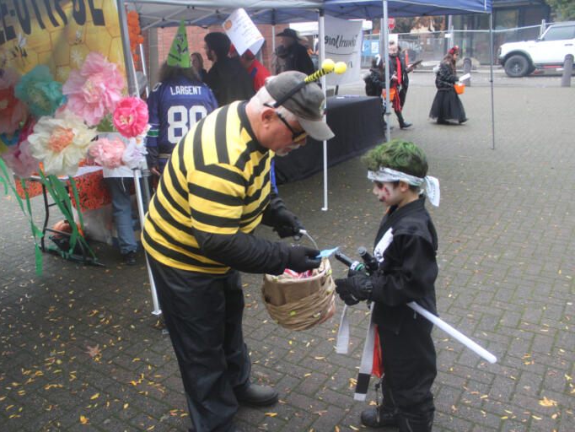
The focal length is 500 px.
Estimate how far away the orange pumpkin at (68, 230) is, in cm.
564.5
